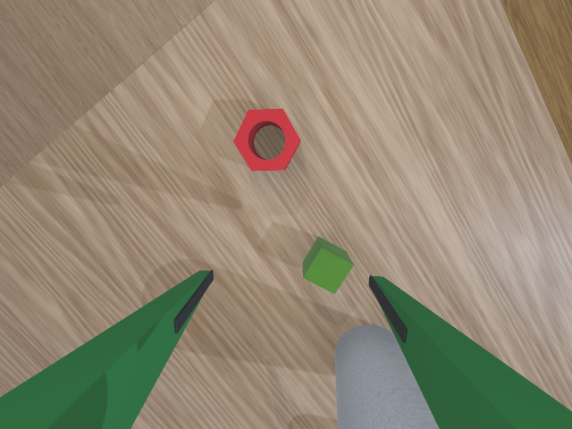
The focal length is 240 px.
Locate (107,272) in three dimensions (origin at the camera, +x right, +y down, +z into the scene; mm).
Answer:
(-154, 50, 205)

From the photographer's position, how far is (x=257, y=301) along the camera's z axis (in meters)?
0.204

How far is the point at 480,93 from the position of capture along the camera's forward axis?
0.161m

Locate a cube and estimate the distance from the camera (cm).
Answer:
[326,265], 16.6 cm

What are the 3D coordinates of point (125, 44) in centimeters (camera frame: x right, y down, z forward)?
(-50.6, -53.7, 74.7)

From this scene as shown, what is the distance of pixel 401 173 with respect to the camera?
0.175 m

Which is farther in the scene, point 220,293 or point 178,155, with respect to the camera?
point 220,293

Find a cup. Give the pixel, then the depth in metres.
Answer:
[377,383], 0.145 metres

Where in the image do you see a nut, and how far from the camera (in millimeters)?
(254, 127), 156 millimeters

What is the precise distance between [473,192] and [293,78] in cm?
15.5

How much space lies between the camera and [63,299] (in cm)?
21.3

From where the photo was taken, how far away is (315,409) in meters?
0.226

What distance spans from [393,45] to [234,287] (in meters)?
0.214

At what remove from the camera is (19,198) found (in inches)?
7.63

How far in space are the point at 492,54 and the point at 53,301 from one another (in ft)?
1.299

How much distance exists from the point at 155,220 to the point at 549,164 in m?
0.297

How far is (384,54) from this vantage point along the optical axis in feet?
0.520

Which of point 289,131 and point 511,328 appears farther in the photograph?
point 511,328

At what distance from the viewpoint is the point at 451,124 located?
0.166 m
